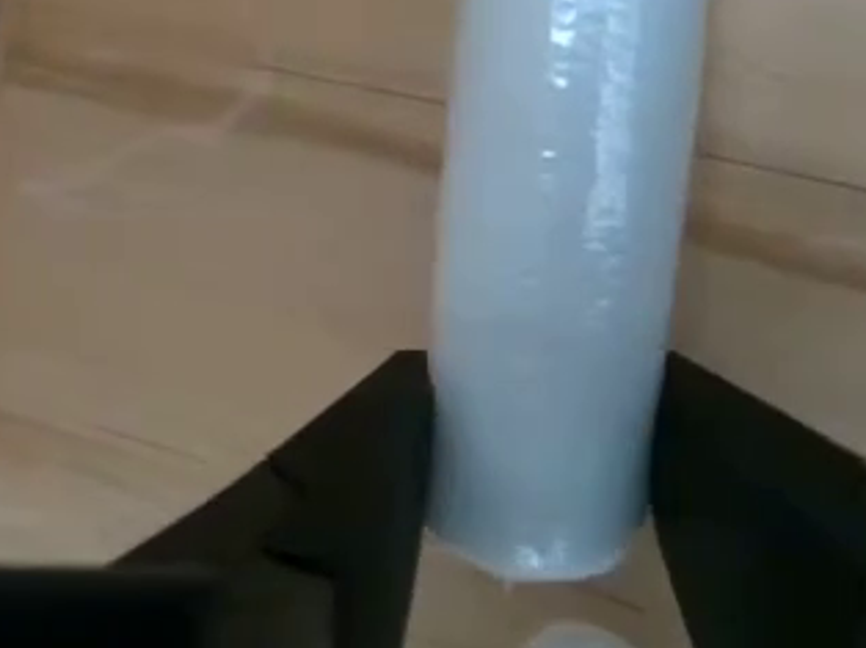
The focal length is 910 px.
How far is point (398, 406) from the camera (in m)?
0.088
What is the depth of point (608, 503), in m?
0.093
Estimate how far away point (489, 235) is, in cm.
9.2
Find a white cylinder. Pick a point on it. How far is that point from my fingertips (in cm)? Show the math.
Where the fingertips would meet: pixel (536, 389), depth ~ 10.9 cm
White cylinder: pixel (575, 100), depth ~ 8.8 cm
Forward = object depth - fingertip depth = 8.8 - 10.9 = -2.1 cm
Right of the fingertips ~ 0.2 cm
Down from the fingertips ~ -3.2 cm
Distance = sqrt(forward**2 + right**2 + down**2) = sqrt((-2.1)**2 + 0.2**2 + (-3.2)**2) = 3.8 cm
